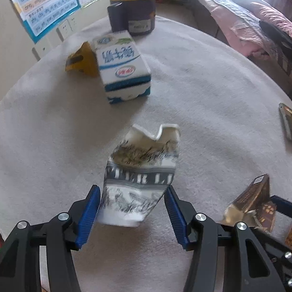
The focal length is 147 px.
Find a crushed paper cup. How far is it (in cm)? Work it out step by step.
Location: (139, 180)
Edges: (105, 168), (173, 180)
Size in pixels = √((173 − 105)² + (180 − 168)²) = 69 px
Real size ≈ 5.2 cm
Depth = focal length × real size ÷ size in pixels = 147 × 5.2 ÷ 69 = 11.1 cm
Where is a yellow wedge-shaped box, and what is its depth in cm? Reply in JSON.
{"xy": [82, 61], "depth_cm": 16.2}
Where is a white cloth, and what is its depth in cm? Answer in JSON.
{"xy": [215, 106], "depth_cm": 16.4}
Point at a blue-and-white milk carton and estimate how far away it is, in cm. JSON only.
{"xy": [122, 68], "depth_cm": 13.9}
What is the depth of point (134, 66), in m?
0.139
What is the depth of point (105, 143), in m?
0.157
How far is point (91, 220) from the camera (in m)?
0.087
